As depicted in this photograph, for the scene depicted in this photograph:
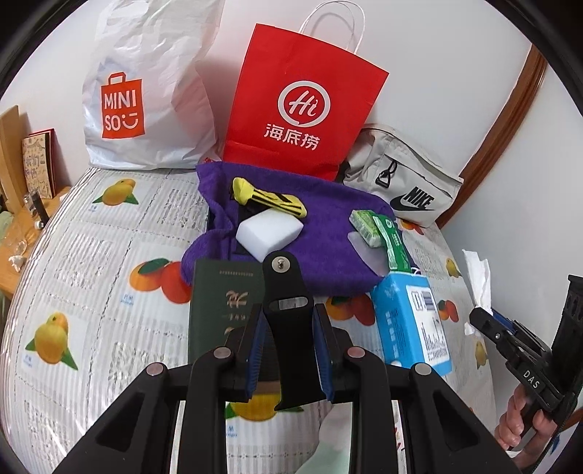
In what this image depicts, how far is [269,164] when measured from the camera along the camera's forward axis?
399 millimetres

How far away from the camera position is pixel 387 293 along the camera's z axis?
27.7cm

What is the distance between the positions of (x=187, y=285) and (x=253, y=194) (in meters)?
0.137

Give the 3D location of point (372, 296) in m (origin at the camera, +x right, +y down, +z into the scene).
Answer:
(0.126, 0.064, 0.311)

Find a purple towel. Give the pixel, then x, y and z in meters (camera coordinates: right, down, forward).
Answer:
[328,241], at (0.064, -0.019, 0.352)

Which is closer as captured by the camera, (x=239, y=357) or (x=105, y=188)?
(x=239, y=357)

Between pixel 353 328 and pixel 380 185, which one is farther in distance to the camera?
pixel 380 185

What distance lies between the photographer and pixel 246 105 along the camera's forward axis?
0.306m

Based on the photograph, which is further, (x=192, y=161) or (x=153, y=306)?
(x=192, y=161)

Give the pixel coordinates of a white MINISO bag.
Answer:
(145, 91)

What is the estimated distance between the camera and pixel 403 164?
397mm

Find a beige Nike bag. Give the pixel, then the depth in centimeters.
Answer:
(400, 182), 42.0 centimeters

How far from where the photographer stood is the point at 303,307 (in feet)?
0.371

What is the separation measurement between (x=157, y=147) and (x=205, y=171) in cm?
9.0

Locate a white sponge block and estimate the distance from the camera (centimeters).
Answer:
(267,232), 27.6 centimeters

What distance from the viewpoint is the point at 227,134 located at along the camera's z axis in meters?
0.350

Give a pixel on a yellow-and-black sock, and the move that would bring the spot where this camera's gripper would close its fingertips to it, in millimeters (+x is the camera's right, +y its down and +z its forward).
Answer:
[266,199], offset (-28, -104, 152)

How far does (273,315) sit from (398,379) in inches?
2.63

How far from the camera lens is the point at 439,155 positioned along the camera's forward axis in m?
0.515

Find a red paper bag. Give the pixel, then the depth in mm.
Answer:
(302,109), 313 mm

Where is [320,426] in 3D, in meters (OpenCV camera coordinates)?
(0.035, 0.187, 0.187)

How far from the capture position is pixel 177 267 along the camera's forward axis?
0.245m

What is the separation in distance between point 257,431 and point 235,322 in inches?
4.74
